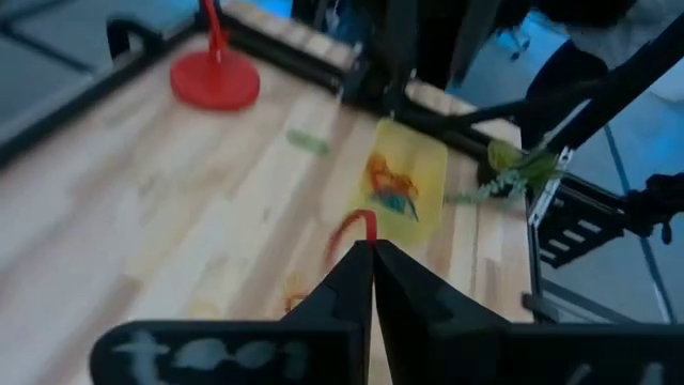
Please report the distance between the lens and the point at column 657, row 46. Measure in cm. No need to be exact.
49 cm
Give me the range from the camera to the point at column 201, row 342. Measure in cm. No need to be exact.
4 cm
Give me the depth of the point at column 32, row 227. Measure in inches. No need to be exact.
15 in
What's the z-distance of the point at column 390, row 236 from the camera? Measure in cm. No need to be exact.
53 cm
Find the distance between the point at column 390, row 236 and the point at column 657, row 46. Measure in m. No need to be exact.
0.47 m
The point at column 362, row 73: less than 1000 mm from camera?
yes
